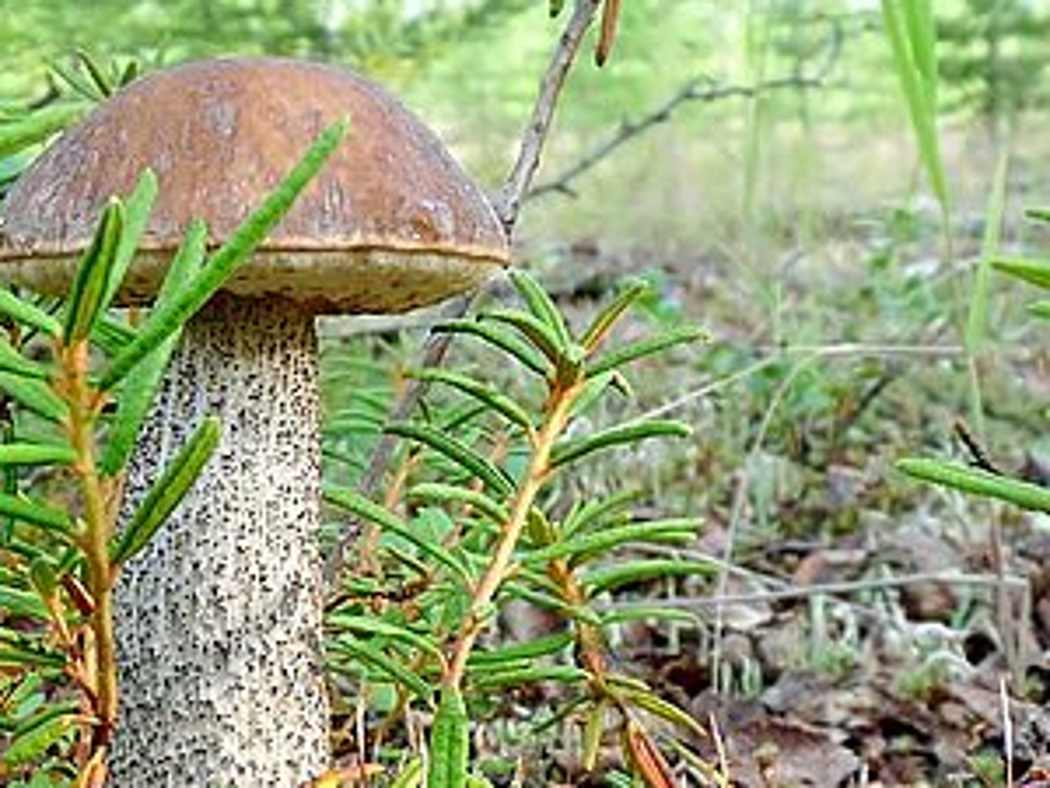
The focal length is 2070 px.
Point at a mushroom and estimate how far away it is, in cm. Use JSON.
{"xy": [264, 453], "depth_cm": 32.9}
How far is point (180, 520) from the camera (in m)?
0.327
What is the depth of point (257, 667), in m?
0.328
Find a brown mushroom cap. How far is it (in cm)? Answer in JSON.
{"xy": [243, 159], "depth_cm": 29.9}
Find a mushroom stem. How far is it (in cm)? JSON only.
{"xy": [229, 635], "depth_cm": 32.7}
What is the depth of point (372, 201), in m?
0.302
